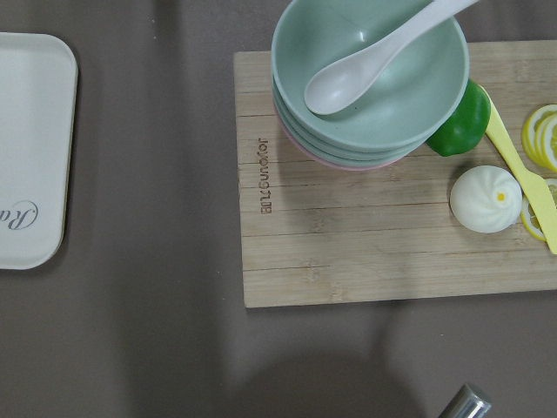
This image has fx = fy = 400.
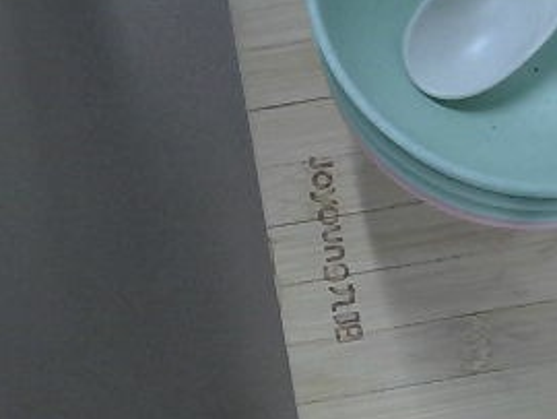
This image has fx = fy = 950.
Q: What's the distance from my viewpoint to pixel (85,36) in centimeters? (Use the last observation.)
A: 39.1 cm
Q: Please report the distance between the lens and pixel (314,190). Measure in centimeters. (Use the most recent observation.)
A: 36.0 cm
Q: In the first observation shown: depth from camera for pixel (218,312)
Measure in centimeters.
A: 36.9 cm
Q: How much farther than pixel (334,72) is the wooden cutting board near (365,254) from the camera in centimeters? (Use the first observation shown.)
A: 5.5 cm
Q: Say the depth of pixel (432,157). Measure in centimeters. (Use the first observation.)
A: 37.9 cm
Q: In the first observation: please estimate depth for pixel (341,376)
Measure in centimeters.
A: 36.5 cm
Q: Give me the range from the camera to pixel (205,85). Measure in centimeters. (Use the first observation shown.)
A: 39.0 cm
